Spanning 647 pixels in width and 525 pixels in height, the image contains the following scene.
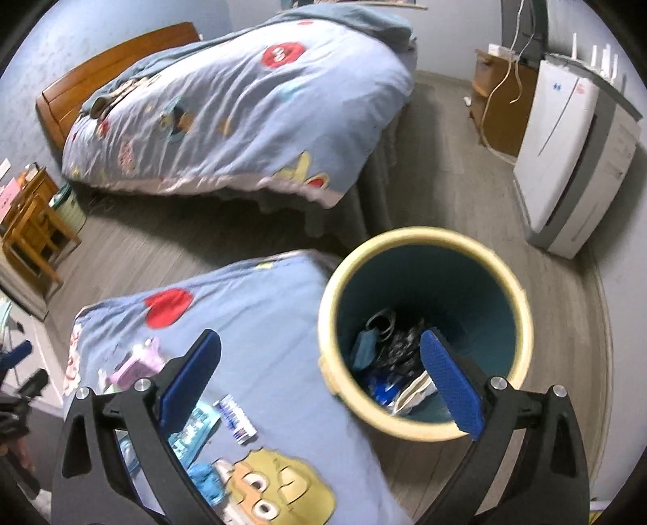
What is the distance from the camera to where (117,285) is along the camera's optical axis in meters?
0.674

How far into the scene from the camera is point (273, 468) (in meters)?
0.192

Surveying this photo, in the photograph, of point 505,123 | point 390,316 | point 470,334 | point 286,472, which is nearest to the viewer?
point 286,472

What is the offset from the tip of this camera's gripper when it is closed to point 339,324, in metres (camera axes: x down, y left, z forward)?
(0.032, -0.022, 0.153)

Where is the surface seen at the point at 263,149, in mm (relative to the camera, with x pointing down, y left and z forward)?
(-159, 78, 313)

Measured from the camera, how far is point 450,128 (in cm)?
107.5

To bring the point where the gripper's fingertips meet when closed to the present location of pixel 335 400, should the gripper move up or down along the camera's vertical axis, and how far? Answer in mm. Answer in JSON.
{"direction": "down", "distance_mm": 104}

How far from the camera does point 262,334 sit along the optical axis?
11.23 inches

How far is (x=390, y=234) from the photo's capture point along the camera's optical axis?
1.036 ft

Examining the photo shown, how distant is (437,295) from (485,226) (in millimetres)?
468

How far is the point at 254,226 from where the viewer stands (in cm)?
73.2

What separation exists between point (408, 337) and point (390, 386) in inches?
3.84

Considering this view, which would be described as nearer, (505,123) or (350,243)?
(350,243)

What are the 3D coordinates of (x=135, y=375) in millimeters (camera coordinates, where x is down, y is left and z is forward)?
(154, 256, 248)

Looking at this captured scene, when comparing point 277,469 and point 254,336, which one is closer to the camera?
point 277,469

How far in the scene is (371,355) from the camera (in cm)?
40.4

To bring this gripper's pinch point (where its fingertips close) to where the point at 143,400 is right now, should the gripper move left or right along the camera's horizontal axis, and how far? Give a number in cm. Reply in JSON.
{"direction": "left", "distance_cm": 5.5}

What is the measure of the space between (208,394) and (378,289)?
0.278m

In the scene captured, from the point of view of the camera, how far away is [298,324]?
285 mm

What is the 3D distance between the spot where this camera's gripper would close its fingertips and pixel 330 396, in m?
0.145

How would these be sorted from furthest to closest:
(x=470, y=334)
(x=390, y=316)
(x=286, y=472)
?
(x=390, y=316)
(x=470, y=334)
(x=286, y=472)

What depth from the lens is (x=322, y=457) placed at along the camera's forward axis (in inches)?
7.64

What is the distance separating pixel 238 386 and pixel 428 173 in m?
0.899

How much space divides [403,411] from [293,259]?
1.058ft

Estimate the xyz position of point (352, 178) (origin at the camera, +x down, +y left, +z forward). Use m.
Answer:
(-0.106, -0.040, 0.291)

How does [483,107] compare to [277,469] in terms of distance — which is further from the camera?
[483,107]

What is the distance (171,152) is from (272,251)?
38.5cm
